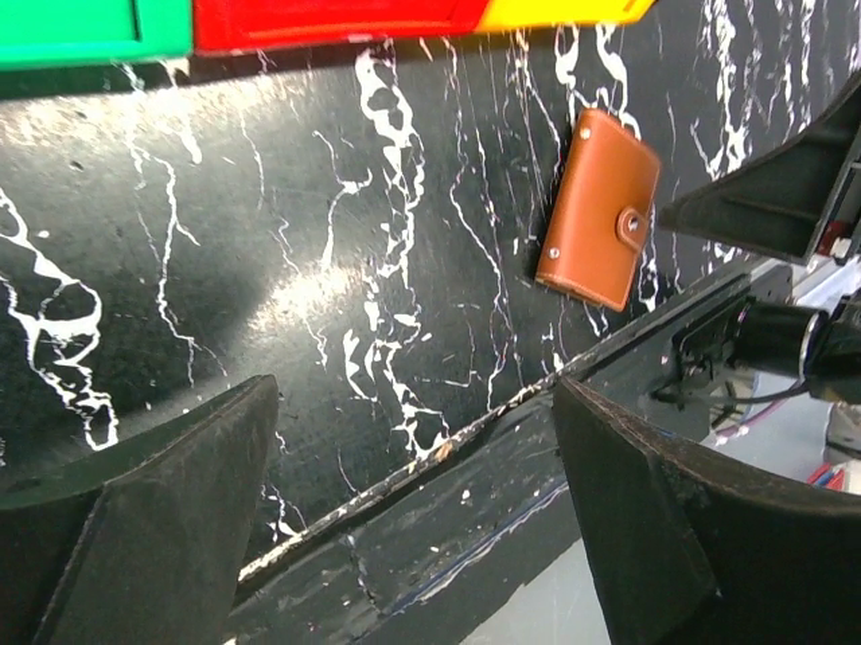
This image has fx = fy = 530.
From the hand's current position, the brown card holder at column 599, row 222 is to the right.
Moving straight along its axis, the tool tip reaches the level of the brown card holder at column 599, row 222 after 6.7 inches.
